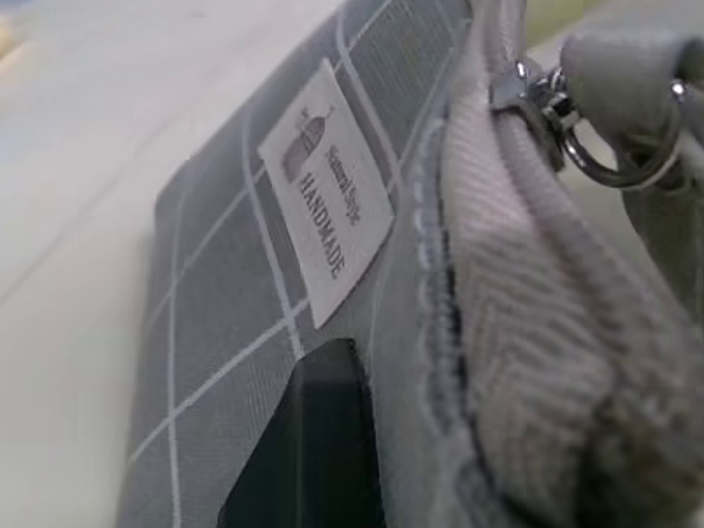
The estimated depth of the pouch located at x=269, y=335 from the camera is 130 mm.
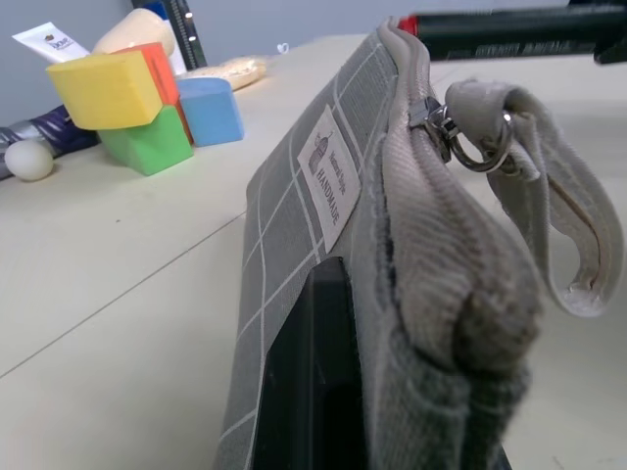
The estimated depth of the small white label located at x=332, y=178 from the camera is 128 mm.
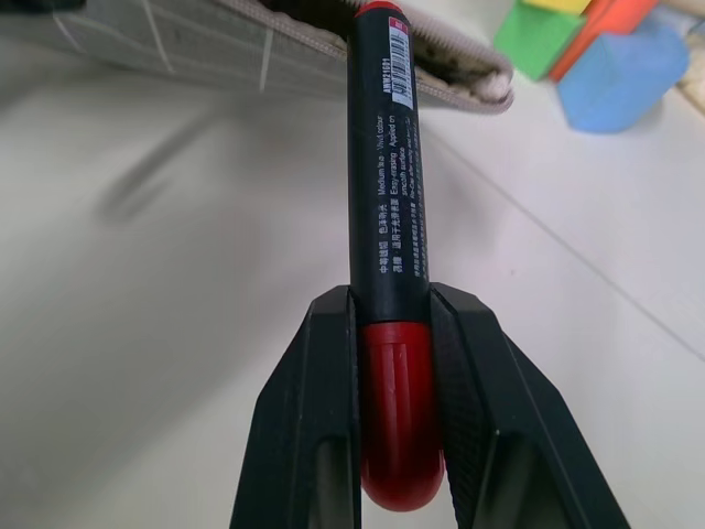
The estimated depth of the spot at x=473, y=55 from the camera is 134 mm.
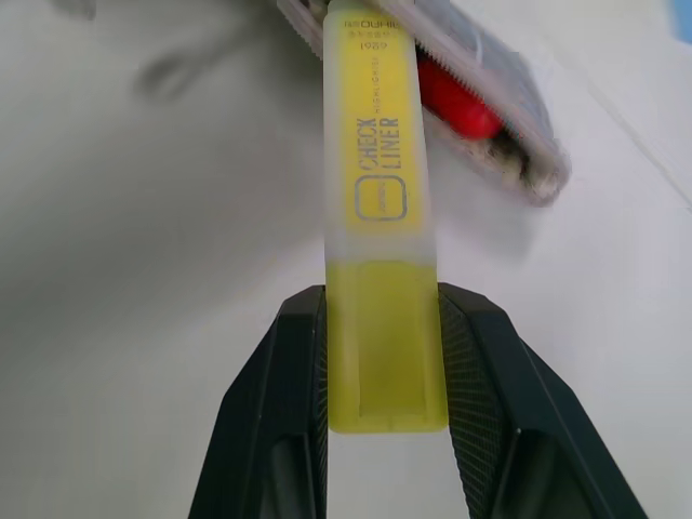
The estimated depth of the yellow highlighter located at x=378, y=162 from the camera is 101 mm.
